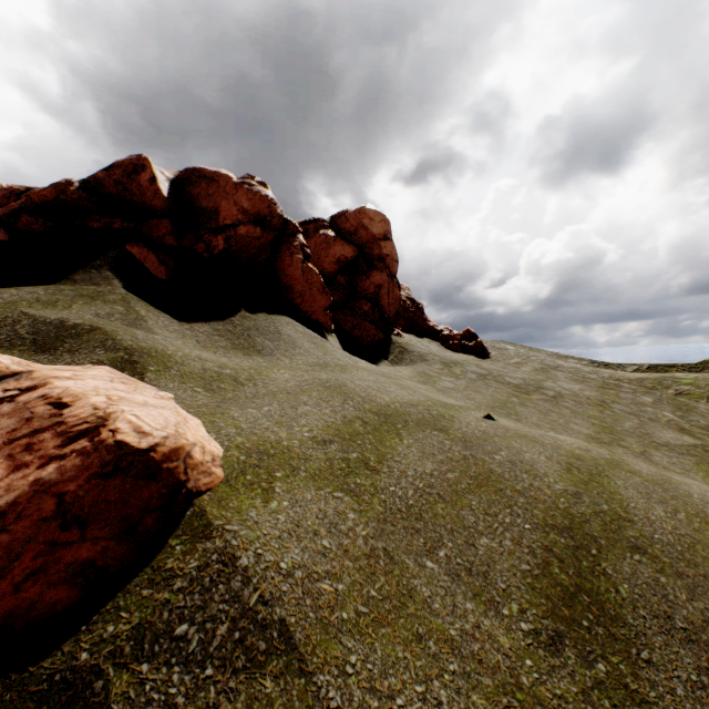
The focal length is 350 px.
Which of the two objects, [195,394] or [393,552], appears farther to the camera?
[195,394]

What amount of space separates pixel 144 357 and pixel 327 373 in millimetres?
3932

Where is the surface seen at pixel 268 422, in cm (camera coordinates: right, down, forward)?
(-134, 106, 552)

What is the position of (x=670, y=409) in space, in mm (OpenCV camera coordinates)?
(15739, 2729, 17641)

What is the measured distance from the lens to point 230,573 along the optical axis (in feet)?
9.54

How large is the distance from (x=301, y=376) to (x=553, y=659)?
5933mm

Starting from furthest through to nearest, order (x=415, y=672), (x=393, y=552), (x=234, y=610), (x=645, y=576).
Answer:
(x=645, y=576) > (x=393, y=552) > (x=415, y=672) > (x=234, y=610)

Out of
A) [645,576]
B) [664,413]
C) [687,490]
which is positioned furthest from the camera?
[664,413]

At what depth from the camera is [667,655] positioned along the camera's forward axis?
402 centimetres

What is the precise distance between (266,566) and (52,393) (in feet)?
10.4

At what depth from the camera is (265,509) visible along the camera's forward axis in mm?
3713

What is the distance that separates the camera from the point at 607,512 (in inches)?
234

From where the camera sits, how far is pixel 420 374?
49.3 feet

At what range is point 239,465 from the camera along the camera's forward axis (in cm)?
419

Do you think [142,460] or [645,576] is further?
[645,576]

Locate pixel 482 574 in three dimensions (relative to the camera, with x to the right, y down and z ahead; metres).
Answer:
(1.51, 2.60, 4.19)

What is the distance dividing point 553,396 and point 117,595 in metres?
17.9

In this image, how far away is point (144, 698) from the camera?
223 centimetres

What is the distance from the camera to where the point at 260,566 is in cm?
304

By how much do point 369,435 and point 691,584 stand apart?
16.3 feet

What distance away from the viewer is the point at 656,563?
516cm

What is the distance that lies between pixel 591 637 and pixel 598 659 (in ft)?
0.68

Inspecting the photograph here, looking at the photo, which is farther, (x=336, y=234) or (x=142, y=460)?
(x=336, y=234)
